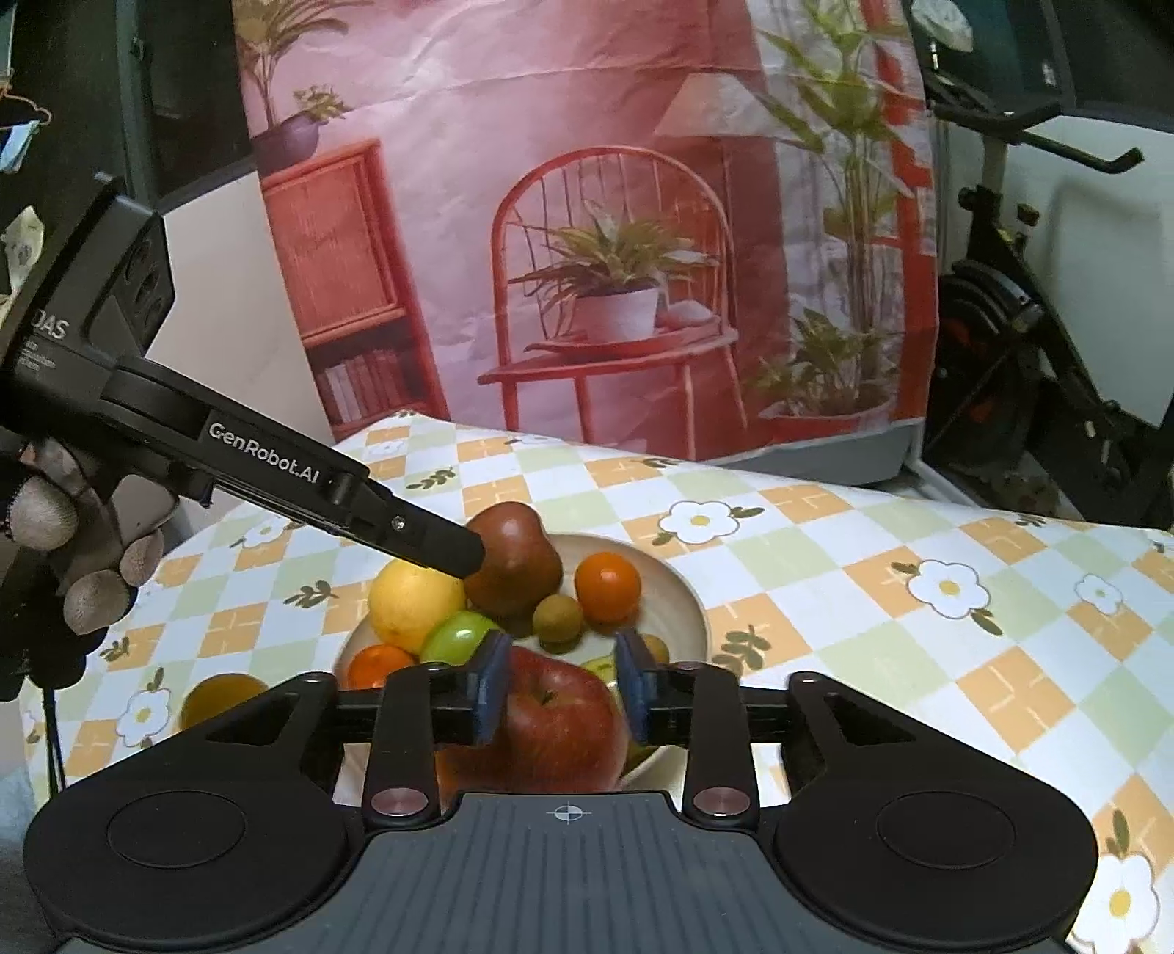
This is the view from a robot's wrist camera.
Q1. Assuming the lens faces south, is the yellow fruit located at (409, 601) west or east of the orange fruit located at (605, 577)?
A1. east

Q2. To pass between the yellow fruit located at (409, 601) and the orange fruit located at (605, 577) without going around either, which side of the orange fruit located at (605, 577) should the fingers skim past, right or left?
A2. left

